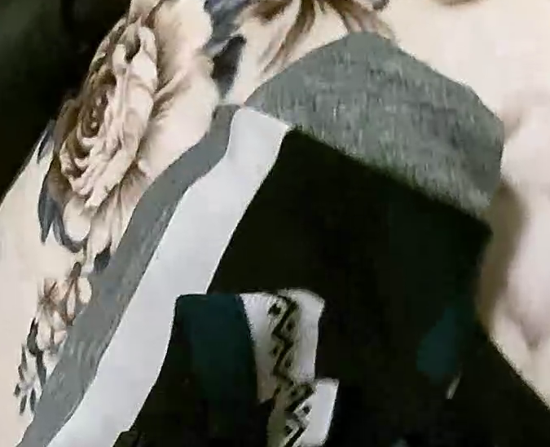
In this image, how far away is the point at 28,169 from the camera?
45.9 centimetres

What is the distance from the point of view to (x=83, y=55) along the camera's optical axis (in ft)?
1.323

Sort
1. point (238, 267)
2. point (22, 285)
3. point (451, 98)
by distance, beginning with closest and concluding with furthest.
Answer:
point (451, 98), point (238, 267), point (22, 285)

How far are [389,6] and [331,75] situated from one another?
0.091m

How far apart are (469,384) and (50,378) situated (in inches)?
9.47

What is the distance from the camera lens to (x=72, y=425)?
249mm

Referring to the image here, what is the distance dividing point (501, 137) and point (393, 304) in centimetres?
6.3

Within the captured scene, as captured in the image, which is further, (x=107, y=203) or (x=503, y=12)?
(x=107, y=203)

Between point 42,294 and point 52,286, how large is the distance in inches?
0.71

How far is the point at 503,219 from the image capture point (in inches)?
7.05

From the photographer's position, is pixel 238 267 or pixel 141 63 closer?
pixel 238 267

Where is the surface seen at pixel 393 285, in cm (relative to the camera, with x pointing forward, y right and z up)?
(15.6, 3.8, -1.9)

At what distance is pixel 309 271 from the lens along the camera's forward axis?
0.548 feet

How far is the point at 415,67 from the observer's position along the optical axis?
0.151 metres

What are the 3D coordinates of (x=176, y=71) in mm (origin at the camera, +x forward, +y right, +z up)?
(322, -65, 103)

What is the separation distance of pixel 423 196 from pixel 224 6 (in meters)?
0.219

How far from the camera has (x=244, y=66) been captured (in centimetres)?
28.3

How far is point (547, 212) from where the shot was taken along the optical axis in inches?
6.63

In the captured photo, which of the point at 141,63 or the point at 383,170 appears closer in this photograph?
the point at 383,170

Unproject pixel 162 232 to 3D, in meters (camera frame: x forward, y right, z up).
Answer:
(0.213, -0.048, -0.003)

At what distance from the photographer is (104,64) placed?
38.7 cm

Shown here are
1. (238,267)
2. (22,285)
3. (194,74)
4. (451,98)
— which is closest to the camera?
(451,98)

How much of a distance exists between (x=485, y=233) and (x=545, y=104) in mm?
72
